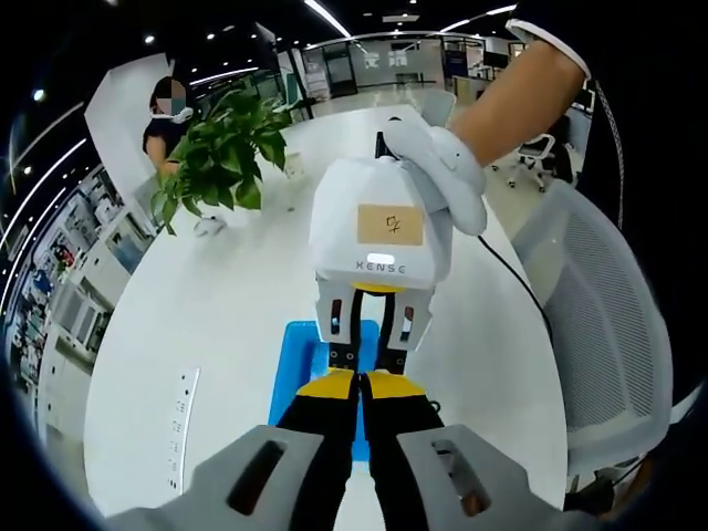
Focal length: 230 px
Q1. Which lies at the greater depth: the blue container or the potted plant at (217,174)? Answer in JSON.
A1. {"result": "potted plant"}

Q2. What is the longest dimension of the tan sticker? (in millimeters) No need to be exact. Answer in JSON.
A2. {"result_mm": 26}

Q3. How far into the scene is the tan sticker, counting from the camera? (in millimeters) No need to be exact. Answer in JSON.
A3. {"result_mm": 90}

